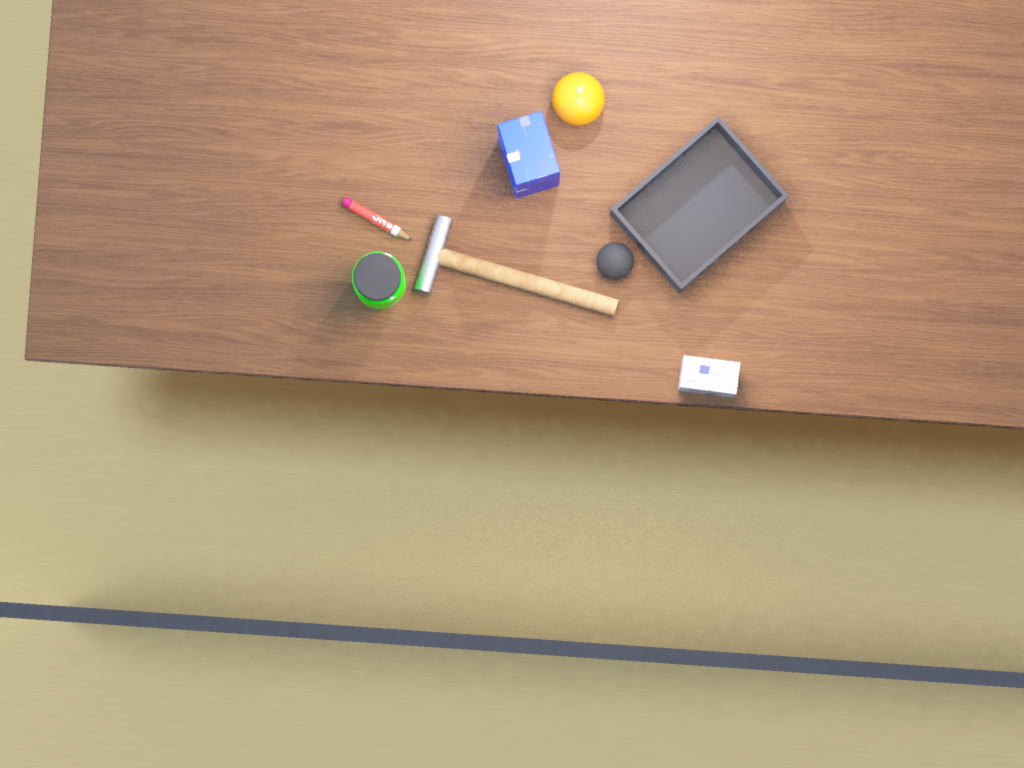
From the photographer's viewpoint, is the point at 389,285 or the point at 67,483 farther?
the point at 67,483

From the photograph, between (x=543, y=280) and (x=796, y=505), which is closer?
(x=543, y=280)

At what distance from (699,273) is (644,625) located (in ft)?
3.191

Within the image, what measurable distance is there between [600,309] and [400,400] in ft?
2.798

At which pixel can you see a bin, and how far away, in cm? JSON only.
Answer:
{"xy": [698, 204], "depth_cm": 539.2}

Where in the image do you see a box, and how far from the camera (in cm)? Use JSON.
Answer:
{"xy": [709, 376], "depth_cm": 530.0}

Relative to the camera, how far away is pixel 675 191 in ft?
17.693

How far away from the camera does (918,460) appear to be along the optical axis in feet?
20.138

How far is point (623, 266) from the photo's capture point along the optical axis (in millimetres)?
5339

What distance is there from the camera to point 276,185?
5398mm

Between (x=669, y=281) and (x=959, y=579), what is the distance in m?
1.019

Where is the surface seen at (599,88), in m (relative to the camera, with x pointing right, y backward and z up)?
(0.125, -5.352, 0.422)

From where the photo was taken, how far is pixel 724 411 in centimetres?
614.4

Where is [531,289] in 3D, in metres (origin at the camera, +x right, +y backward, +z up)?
(0.028, -5.366, 0.135)

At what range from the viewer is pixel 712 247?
538.7 cm

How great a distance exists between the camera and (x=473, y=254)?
5391 mm

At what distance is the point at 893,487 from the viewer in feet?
20.128

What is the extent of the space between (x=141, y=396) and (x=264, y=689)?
20.48 inches
